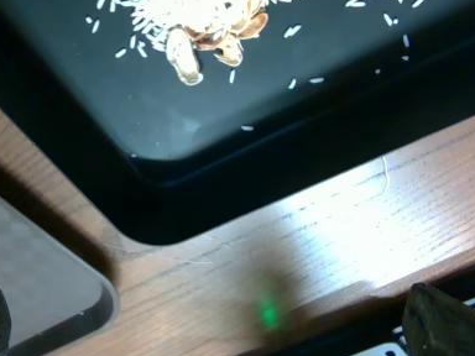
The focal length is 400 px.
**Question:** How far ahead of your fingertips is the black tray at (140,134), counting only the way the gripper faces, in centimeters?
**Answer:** That'd be 14 centimeters.

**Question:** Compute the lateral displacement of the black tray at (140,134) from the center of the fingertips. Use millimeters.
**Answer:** My estimate is 32 millimeters to the left.

